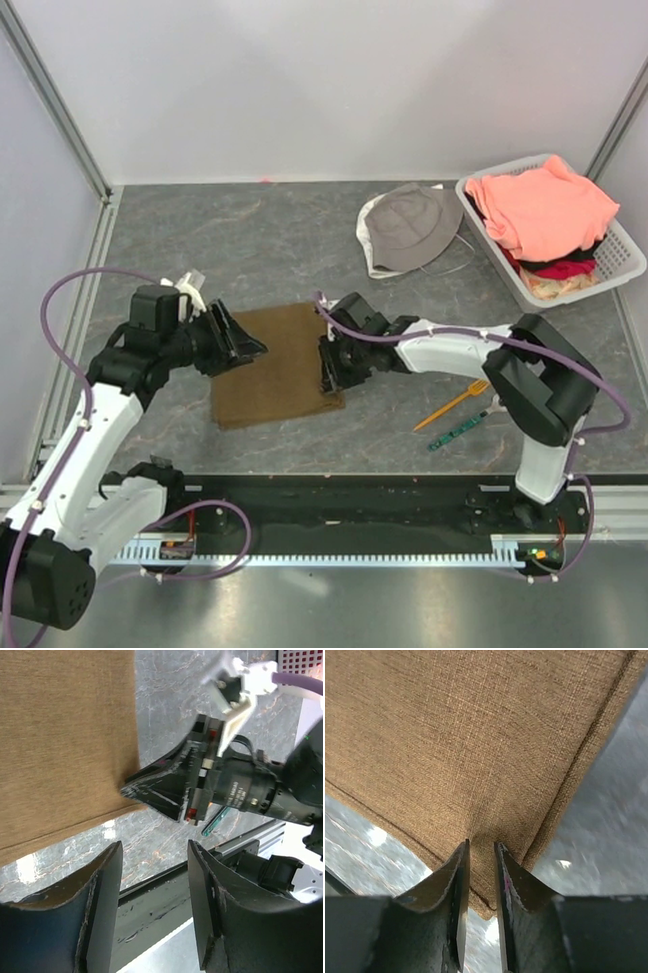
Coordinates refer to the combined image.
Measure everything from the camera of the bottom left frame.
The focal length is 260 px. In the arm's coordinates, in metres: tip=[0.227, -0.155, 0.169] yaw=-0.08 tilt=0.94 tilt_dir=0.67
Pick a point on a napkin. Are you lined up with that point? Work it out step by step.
Napkin: pixel (33, 752)
Where the gripper would land, going straight down: (39, 798)
Gap right in the picture: about -0.002 m
Gap up in the picture: about 0.045 m
Picture right, in the arm's axes = (cos(yaw), sin(yaw)) = (cos(-0.08), sin(-0.08)) = (0.997, -0.080)
Picture up, in the arm's axes = (-sin(yaw), cos(yaw)) = (0.080, 0.997)
Move = gap right * picture right + gap up * picture up = -0.002 * (0.997, -0.080) + 0.045 * (0.080, 0.997) = (0.002, 0.045) m
Target = tip + move = (0.227, -0.155) + (0.002, 0.045) = (0.229, -0.110) m
Distance to move = sqrt(0.002^2 + 0.045^2) = 0.045 m
Lined up (within 0.02 m)? 0.045 >= 0.02, so no
